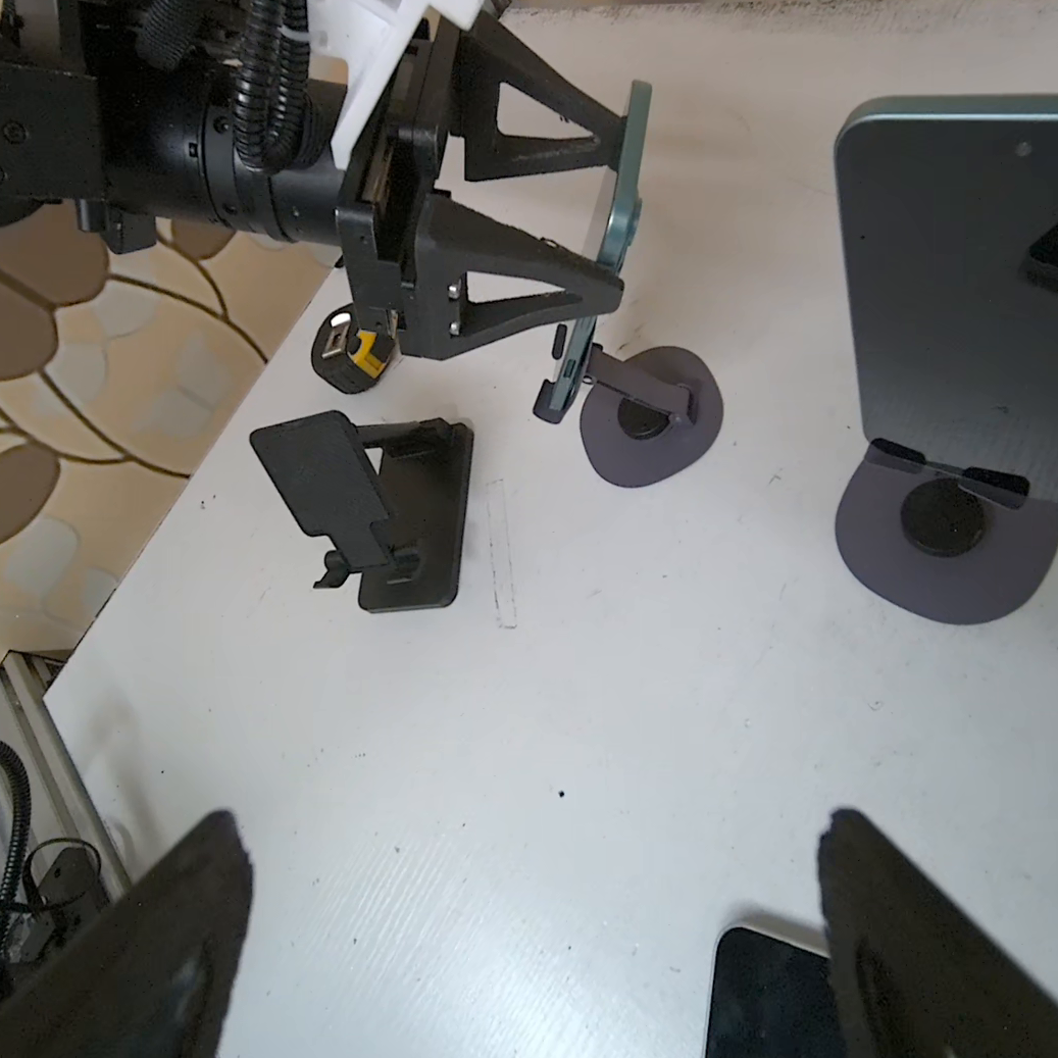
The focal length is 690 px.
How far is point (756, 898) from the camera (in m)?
0.280
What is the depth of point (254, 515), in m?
0.526
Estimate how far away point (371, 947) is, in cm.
34.6
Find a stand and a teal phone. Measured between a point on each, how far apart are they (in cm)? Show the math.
Stand: at (321, 485), depth ≈ 37.2 cm
Teal phone: at (1002, 200), depth ≈ 16.5 cm
Difference in the image plane ≈ 23.8 cm
Depth difference = 37.2 − 16.5 = 20.7 cm
Total distance = √(difference in the image plane² + depth difference²) = √(23.8² + 20.7²) = 31.5 cm
